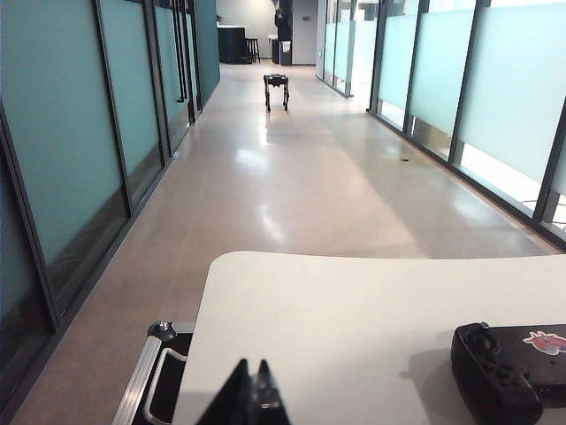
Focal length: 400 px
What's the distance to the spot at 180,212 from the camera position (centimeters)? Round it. Approx. 243 centimetres.
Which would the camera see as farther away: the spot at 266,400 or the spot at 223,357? The spot at 223,357.
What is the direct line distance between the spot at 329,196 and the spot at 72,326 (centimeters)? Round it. Approx. 169 centimetres.
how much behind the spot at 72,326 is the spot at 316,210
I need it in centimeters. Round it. Approx. 99 centimetres.
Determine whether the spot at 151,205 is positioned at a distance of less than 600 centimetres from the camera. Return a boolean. True
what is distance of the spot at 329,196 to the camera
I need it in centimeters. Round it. Approx. 269 centimetres.
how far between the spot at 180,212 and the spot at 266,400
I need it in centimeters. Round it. Approx. 244 centimetres.
